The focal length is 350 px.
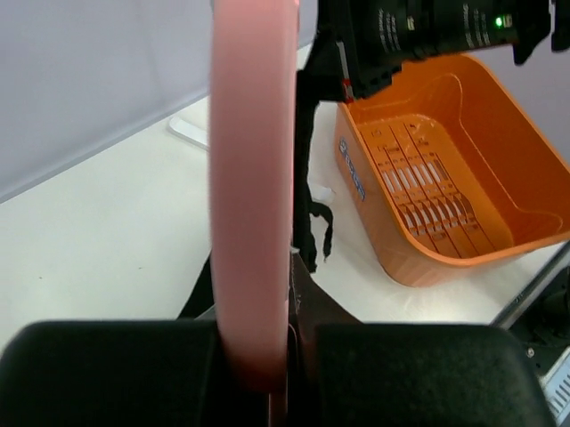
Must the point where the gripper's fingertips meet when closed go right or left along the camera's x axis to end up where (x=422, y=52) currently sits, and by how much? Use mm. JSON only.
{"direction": "right", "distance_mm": 101}

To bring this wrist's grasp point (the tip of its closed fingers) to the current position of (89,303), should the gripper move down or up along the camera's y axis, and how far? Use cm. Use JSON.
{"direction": "down", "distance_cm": 11.9}

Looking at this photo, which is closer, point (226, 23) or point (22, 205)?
point (226, 23)

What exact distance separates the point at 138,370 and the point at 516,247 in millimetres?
492

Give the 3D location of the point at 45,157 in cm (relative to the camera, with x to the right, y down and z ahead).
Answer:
(-45.9, -11.2, 65.5)

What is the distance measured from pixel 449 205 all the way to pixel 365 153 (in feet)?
0.770

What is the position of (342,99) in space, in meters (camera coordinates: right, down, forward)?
(0.051, -0.108, 0.318)

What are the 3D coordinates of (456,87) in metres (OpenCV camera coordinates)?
(0.319, -0.242, 0.645)

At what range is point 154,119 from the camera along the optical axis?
2.431 feet

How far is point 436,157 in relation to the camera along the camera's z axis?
2.221ft

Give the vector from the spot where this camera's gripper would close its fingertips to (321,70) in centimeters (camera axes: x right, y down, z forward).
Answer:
(3.4, -15.5, 17.2)

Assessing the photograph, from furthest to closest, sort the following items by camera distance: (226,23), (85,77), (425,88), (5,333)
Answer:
(425,88), (85,77), (5,333), (226,23)

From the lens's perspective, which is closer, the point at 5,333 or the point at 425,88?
the point at 5,333

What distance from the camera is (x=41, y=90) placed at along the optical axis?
0.566m

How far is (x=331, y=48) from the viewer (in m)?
0.297

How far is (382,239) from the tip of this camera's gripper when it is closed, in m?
0.402

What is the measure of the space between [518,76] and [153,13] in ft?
2.288

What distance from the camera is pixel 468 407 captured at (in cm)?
2.9

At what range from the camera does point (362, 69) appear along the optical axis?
277mm

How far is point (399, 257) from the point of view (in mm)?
491

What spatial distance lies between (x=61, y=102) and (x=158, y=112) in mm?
187

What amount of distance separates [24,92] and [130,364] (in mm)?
694

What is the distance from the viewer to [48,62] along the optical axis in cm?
54.4

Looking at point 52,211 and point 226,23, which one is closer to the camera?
point 226,23

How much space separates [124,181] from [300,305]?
658 millimetres

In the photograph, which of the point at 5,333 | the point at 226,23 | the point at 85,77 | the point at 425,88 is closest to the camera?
the point at 226,23

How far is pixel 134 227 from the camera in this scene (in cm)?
61.2
